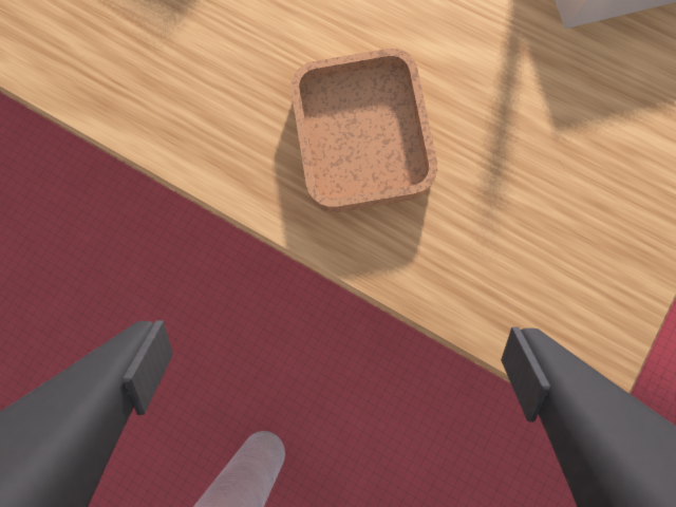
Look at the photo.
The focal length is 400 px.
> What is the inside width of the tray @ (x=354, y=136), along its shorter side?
5 centimetres
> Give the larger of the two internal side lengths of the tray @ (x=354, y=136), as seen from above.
7 centimetres
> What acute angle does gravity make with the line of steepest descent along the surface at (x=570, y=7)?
0 degrees
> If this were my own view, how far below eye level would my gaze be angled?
82 degrees
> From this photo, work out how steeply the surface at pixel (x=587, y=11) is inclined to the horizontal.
90 degrees
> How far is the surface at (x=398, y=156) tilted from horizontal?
0 degrees
